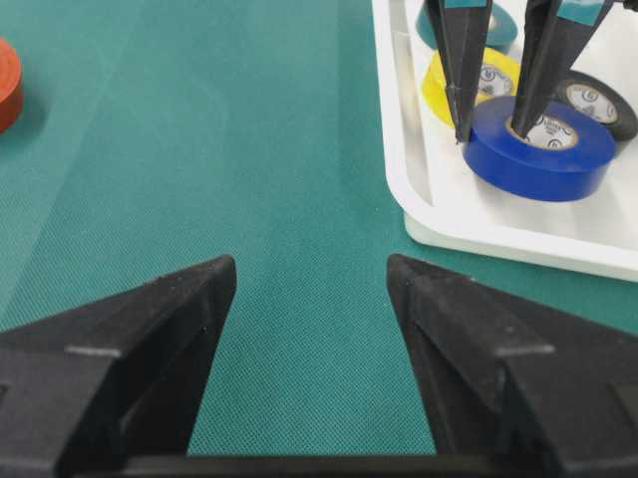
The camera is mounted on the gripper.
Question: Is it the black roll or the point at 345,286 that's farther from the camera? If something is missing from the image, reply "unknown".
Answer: The black roll

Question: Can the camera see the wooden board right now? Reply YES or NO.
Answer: NO

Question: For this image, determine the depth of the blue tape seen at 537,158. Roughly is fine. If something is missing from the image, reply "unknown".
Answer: 307 millimeters

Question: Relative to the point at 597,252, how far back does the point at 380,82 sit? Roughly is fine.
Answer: 54 millimeters

